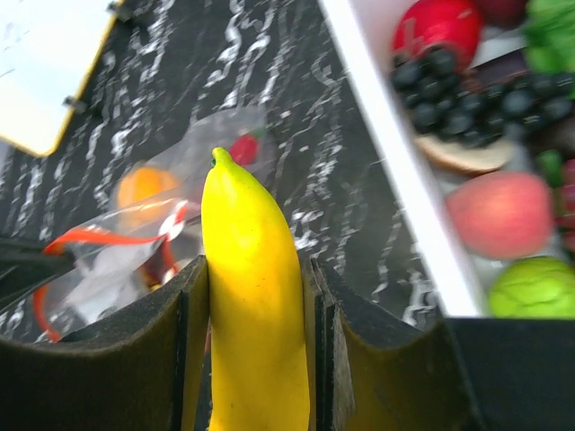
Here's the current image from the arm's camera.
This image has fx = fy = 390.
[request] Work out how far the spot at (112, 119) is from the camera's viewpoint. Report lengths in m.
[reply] 0.558 metres
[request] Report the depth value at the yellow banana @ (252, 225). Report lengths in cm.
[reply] 12.7 centimetres
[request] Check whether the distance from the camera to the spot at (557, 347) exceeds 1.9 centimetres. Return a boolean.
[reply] true
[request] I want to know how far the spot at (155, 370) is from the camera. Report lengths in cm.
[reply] 7.3 centimetres
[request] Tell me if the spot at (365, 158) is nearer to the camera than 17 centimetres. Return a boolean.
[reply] false
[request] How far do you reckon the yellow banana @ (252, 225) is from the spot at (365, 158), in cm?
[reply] 29.1 centimetres
